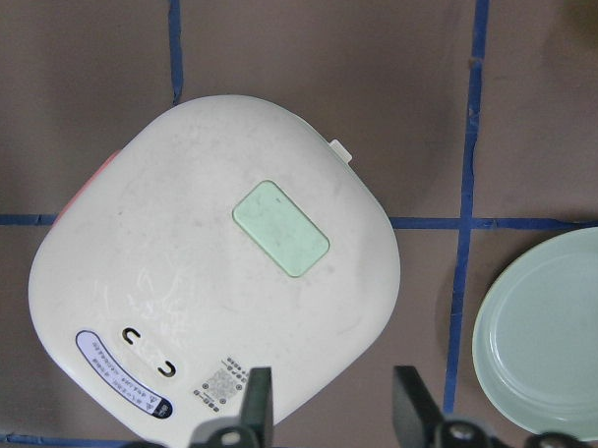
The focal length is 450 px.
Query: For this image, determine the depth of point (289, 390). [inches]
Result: 9.1 inches
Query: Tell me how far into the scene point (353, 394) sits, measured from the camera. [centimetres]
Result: 43.8 centimetres
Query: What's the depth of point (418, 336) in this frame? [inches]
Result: 16.5 inches
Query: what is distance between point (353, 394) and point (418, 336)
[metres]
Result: 0.086 metres
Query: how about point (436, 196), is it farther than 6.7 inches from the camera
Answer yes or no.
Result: Yes
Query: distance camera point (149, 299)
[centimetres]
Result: 22.2 centimetres
